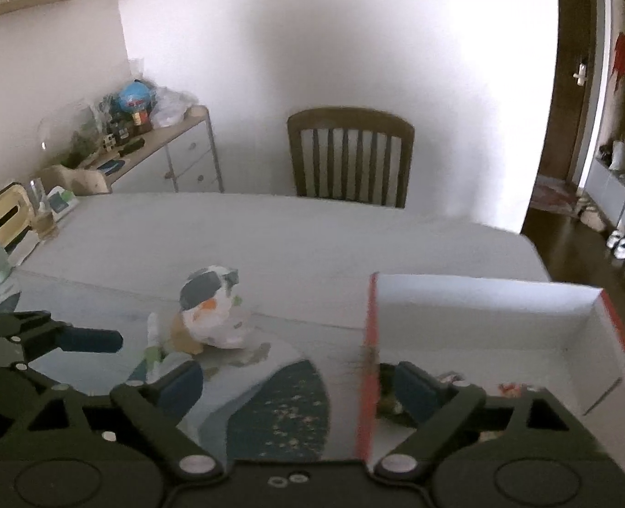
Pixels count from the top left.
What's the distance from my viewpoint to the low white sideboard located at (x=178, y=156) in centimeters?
109.5 centimeters

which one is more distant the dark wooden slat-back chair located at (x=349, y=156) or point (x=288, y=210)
the dark wooden slat-back chair located at (x=349, y=156)

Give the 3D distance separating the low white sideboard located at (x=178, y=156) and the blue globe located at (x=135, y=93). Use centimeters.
36.5 centimeters

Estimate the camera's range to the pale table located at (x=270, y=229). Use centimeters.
57.8 centimeters

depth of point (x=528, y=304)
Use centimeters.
30.8 centimeters

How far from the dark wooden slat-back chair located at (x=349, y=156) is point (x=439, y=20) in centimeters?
61.2 centimeters

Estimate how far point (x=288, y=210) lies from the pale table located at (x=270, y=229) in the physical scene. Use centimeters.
6.6 centimeters

